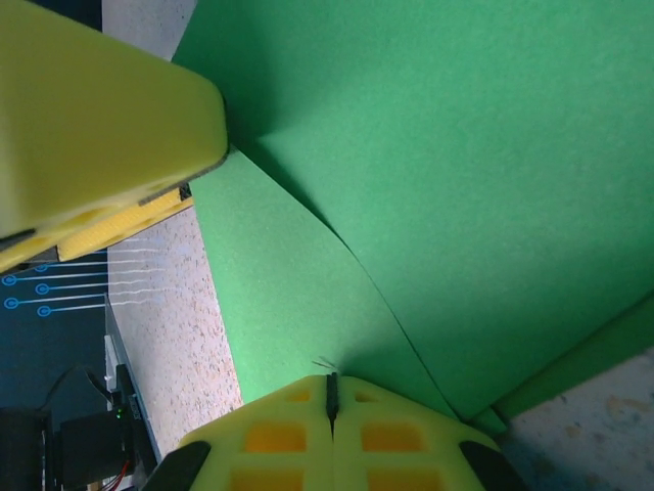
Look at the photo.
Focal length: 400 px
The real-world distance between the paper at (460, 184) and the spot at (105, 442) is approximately 437 millimeters.
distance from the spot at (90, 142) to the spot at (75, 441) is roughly 417 millimeters
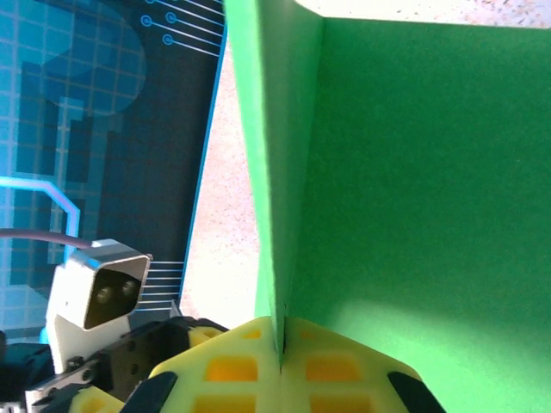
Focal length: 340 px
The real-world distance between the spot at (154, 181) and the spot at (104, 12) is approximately 291 millimeters.
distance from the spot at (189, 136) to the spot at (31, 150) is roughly 262 millimeters
